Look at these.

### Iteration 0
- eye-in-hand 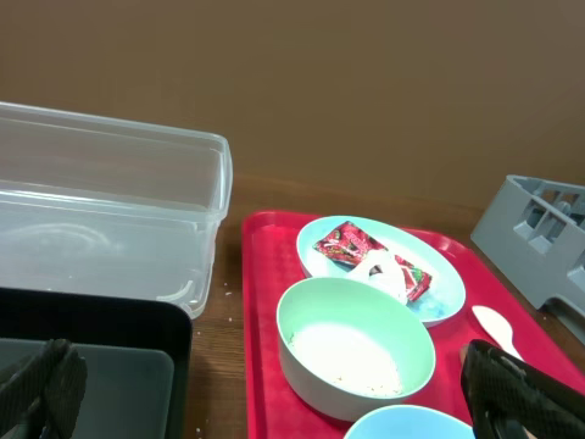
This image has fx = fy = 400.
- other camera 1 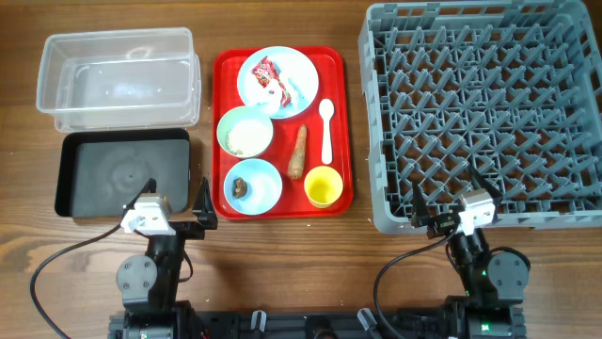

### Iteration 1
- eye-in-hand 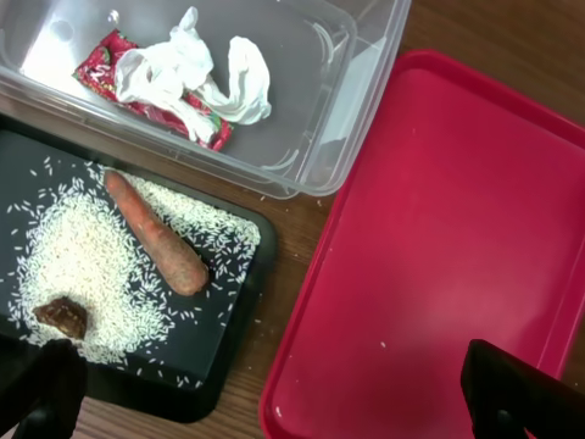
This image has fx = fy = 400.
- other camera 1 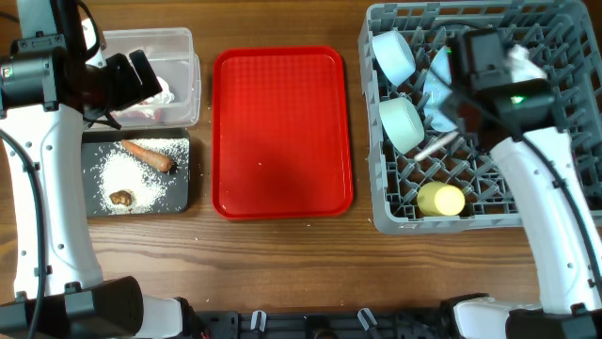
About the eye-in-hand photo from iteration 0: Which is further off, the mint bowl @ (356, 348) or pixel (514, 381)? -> mint bowl @ (356, 348)
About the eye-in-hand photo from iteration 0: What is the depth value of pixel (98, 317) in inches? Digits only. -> 10.8
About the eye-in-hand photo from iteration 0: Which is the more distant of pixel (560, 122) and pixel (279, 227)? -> pixel (560, 122)
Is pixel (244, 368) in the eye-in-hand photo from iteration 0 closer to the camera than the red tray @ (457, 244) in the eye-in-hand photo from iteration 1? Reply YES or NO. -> YES
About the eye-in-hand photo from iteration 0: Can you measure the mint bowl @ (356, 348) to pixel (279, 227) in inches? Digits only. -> 7.7
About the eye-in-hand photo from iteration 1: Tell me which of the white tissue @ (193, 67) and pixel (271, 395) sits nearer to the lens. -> white tissue @ (193, 67)
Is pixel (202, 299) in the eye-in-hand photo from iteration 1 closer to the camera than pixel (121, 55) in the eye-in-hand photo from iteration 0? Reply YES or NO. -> YES
